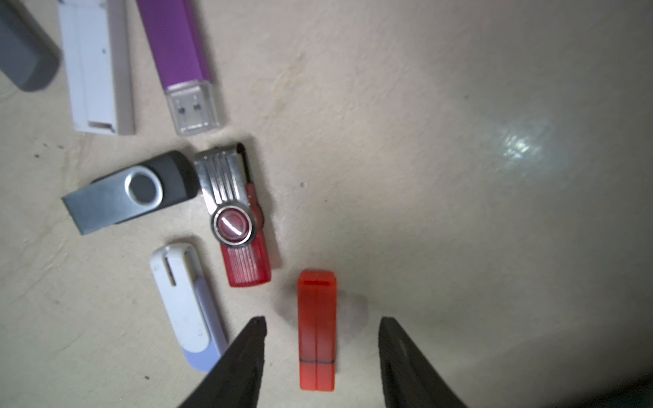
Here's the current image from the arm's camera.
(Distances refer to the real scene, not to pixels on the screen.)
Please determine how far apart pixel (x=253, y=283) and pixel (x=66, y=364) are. about 124 mm
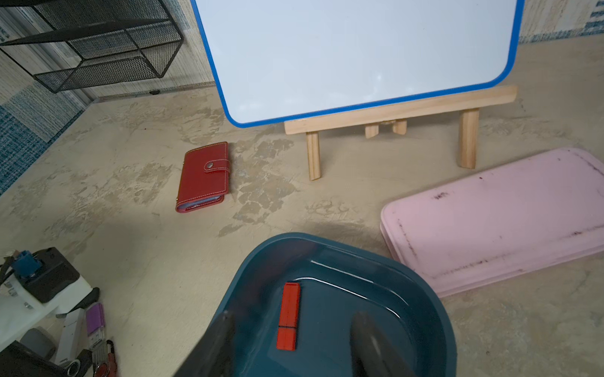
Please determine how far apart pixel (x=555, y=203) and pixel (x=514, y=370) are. about 136 mm
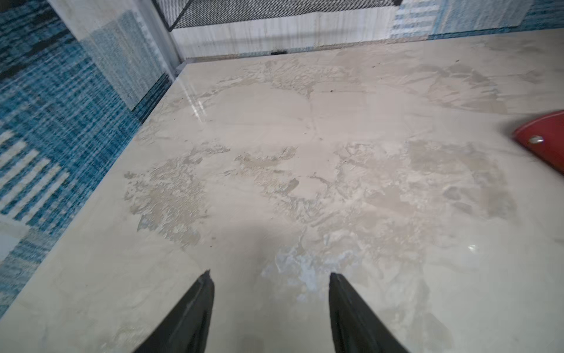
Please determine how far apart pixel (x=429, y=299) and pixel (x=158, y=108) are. about 404 mm
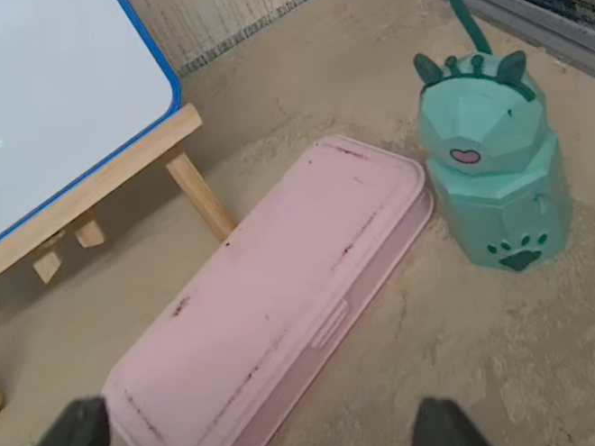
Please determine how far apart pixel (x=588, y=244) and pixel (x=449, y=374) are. about 93 mm
